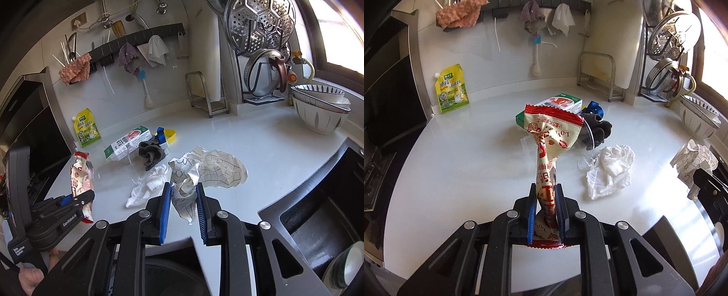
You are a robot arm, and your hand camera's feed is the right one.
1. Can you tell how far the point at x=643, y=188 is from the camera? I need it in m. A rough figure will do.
0.18 meters, roughly.
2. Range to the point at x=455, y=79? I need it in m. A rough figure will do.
Depth: 0.40 meters.
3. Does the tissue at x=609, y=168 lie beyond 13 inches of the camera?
no
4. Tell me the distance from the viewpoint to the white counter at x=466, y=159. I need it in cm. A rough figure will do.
About 24 centimeters from the camera.
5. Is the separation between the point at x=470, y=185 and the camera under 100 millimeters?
no
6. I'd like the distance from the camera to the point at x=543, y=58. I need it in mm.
That's 473 millimeters.
